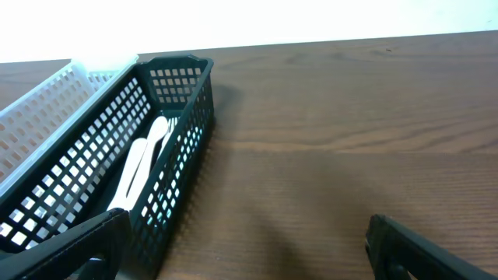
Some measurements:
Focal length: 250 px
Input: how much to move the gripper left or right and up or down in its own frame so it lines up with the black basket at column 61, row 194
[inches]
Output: left 7.4 in, down 3.3 in
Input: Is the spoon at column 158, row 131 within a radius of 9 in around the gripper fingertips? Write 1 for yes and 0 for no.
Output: 0
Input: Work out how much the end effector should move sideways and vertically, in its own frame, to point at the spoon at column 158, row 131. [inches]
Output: left 5.2 in, down 2.8 in
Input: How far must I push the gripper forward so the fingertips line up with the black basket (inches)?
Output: 5.2 in
